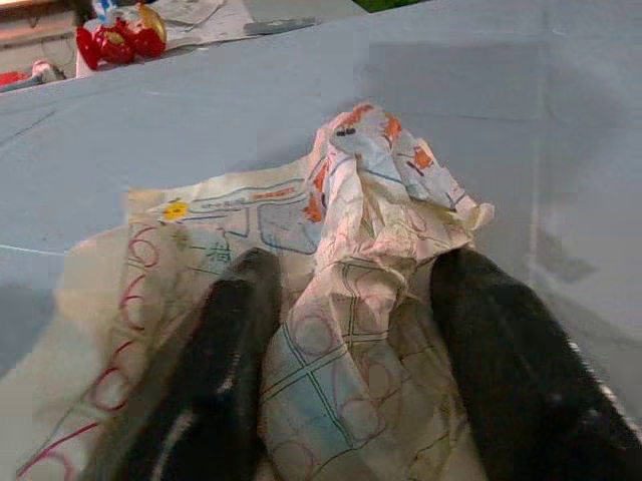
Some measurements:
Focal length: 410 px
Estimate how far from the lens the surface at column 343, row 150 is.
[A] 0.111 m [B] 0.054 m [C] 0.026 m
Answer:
[A] 0.111 m
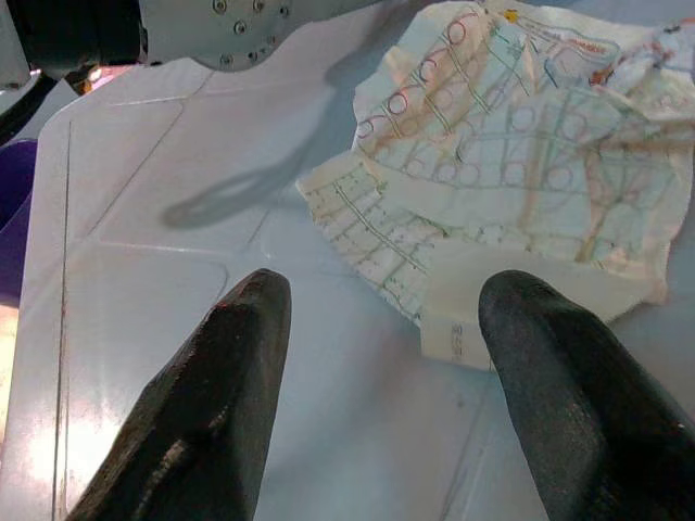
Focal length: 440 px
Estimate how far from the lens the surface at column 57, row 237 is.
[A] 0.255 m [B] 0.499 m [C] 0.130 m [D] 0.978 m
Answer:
[A] 0.255 m
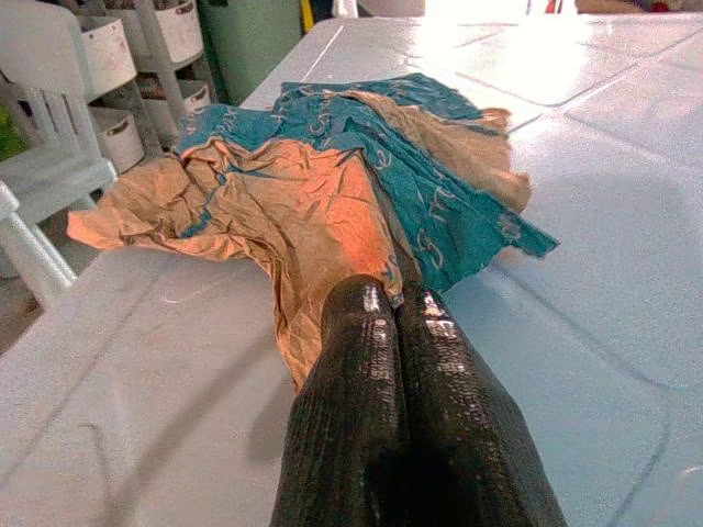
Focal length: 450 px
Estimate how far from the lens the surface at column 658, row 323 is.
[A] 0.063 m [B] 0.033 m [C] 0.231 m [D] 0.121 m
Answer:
[D] 0.121 m
